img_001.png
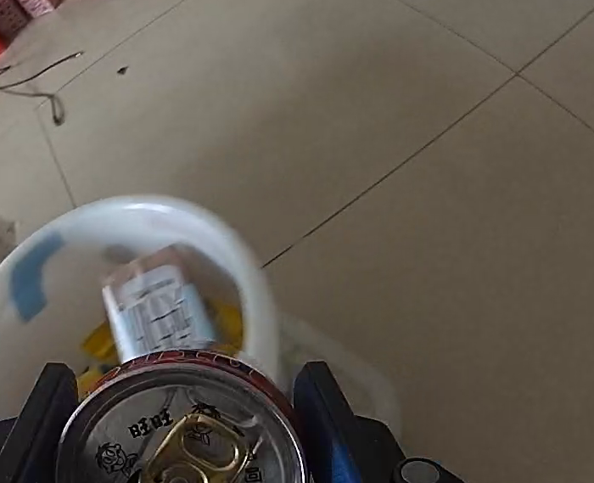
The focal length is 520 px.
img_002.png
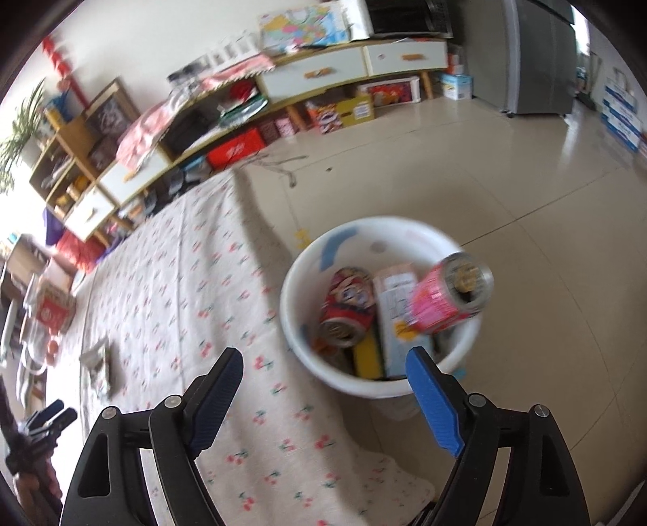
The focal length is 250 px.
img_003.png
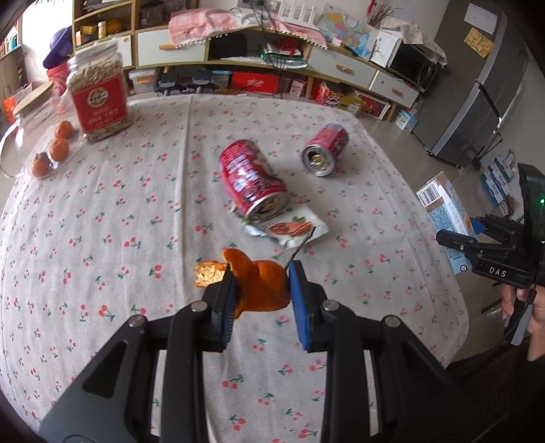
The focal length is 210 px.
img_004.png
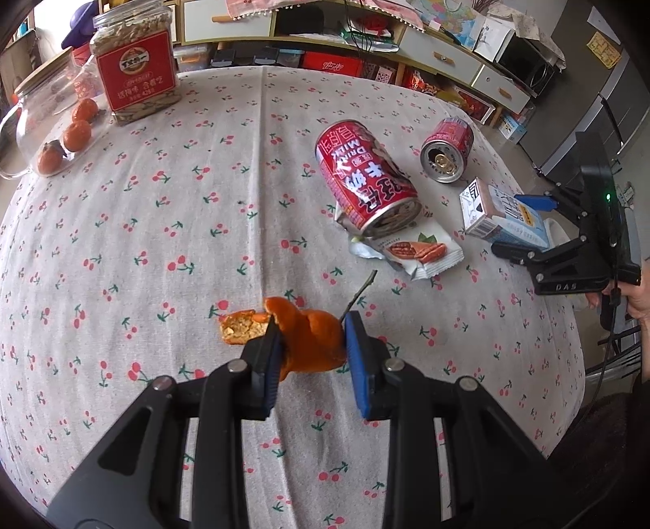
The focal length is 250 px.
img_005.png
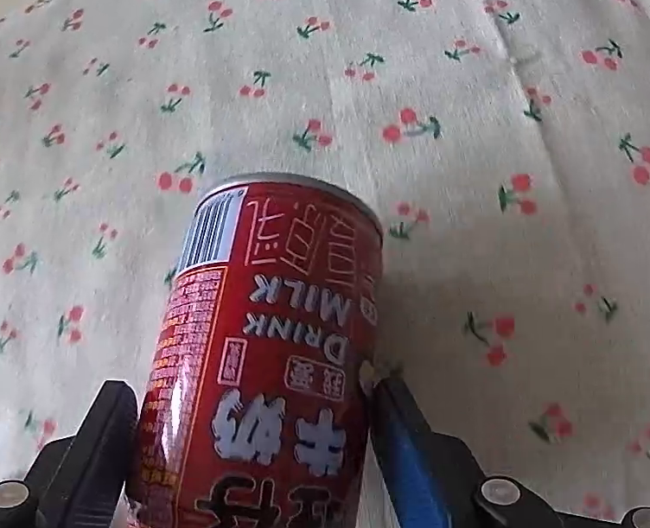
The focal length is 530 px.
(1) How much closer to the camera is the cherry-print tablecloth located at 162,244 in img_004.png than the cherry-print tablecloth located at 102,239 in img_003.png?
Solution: 2.4 centimetres
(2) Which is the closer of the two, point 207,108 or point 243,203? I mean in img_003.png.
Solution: Point 243,203
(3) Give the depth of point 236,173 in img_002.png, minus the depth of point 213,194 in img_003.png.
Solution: 16.4 centimetres
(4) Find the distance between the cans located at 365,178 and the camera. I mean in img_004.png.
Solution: 15.0 centimetres
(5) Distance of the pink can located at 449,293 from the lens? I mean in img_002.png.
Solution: 16.4 centimetres
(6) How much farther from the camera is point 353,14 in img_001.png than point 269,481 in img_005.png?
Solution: 67.7 centimetres
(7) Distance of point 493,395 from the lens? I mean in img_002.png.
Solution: 38.6 centimetres
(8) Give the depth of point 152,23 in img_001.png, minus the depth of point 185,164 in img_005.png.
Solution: 72.7 centimetres
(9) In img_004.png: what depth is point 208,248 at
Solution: 15.3 centimetres
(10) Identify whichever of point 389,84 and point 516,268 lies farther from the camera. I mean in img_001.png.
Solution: Point 389,84
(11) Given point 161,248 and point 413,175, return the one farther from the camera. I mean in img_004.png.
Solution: Point 413,175
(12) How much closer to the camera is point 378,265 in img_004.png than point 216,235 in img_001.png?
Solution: 7.6 centimetres
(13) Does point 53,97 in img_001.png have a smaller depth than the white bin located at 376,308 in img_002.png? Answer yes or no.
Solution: No
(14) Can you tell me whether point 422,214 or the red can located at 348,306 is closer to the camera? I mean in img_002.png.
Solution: The red can located at 348,306
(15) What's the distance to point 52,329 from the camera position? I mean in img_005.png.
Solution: 17.8 centimetres
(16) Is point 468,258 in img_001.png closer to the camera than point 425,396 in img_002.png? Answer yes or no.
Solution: No
